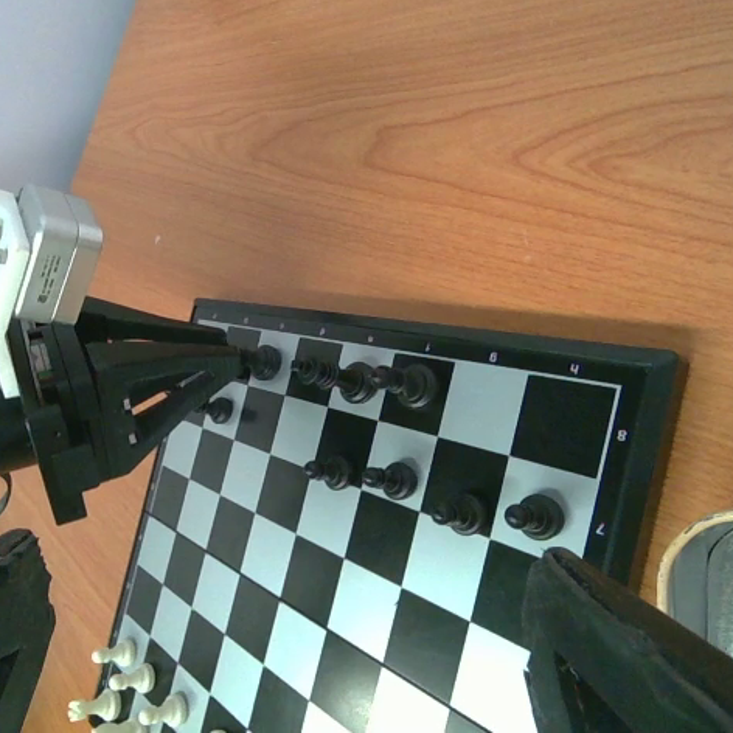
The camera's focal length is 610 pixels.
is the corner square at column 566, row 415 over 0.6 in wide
Yep.
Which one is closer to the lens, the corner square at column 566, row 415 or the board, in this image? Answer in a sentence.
Of the corner square at column 566, row 415 and the board, the camera is closer to the corner square.
